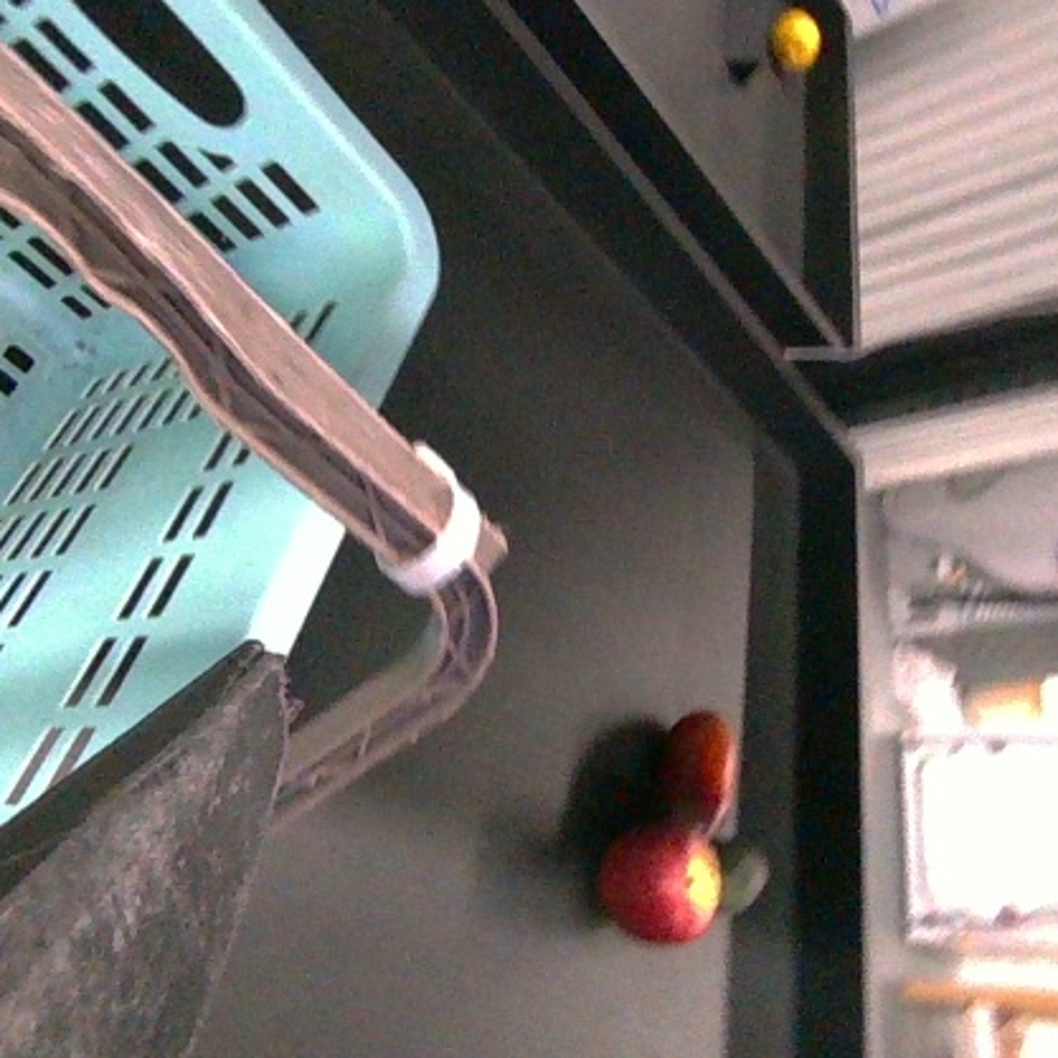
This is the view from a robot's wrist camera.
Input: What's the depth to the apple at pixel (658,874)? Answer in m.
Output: The apple at pixel (658,874) sits about 0.652 m away.
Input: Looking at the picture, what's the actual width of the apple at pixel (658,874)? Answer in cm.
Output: I'd estimate 8.0 cm.
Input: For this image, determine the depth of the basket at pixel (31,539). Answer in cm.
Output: The basket at pixel (31,539) sits about 37.1 cm away.
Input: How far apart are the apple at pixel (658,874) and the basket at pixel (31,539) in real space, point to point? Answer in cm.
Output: It comes to 44.4 cm.
